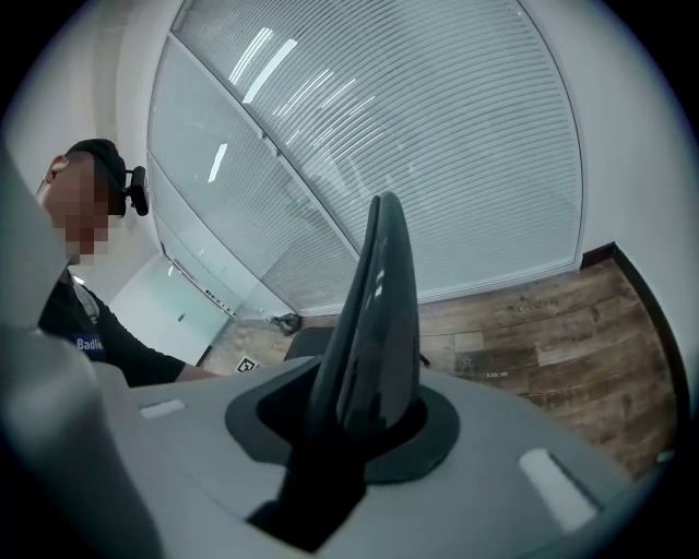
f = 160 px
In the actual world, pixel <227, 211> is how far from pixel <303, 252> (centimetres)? 65.2 cm.
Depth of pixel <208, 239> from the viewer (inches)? 52.4 in.
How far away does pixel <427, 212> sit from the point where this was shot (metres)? 0.614 m.
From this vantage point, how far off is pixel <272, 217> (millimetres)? 910 mm.
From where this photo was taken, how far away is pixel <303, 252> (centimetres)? 104.5 cm.
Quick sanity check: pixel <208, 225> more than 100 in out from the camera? No.
